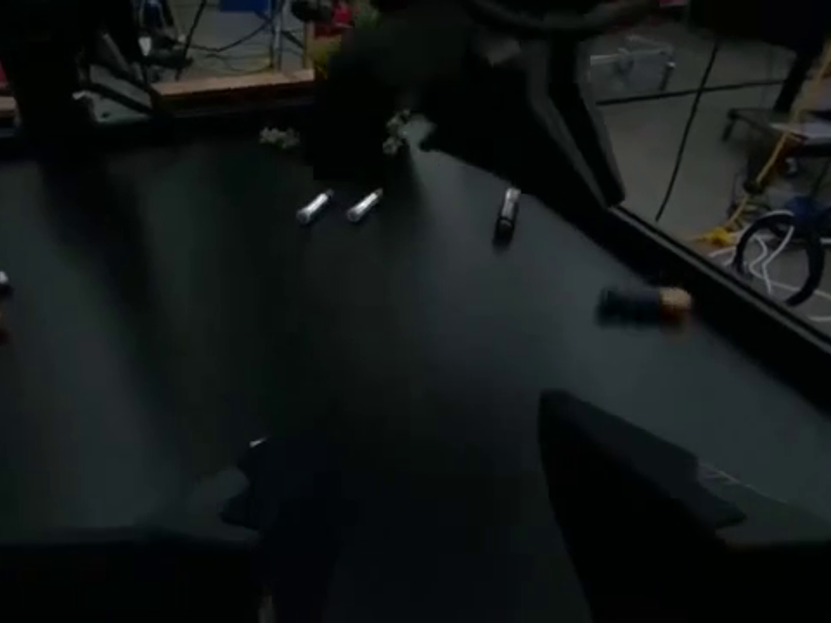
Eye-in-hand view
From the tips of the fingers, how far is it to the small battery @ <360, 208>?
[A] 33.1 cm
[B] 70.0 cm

A

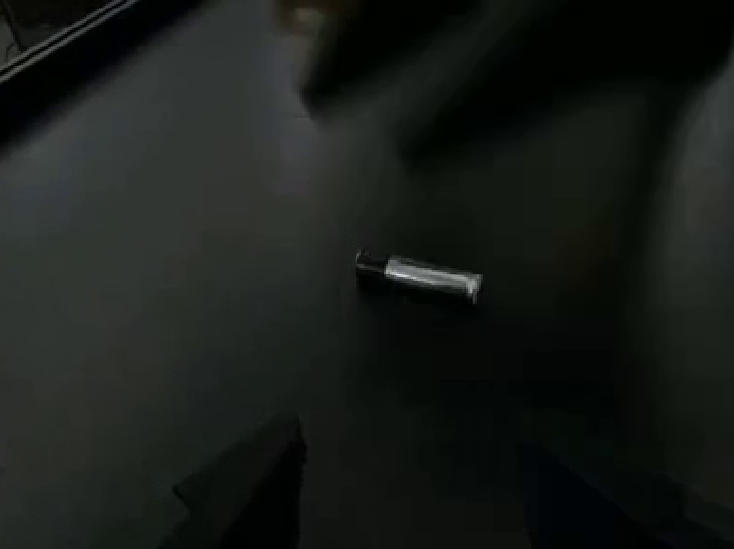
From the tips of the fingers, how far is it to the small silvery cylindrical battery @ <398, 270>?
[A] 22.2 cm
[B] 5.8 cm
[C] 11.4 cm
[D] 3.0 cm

C

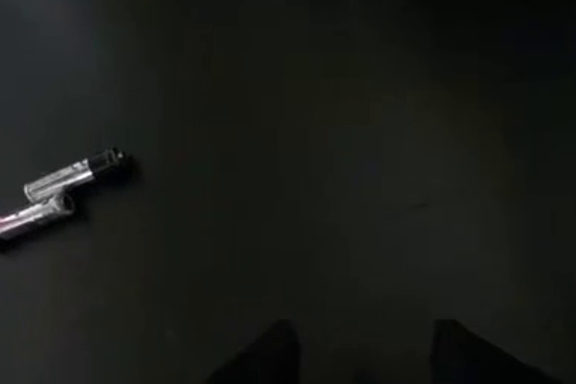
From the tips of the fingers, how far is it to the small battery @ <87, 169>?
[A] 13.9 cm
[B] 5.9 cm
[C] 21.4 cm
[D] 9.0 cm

A

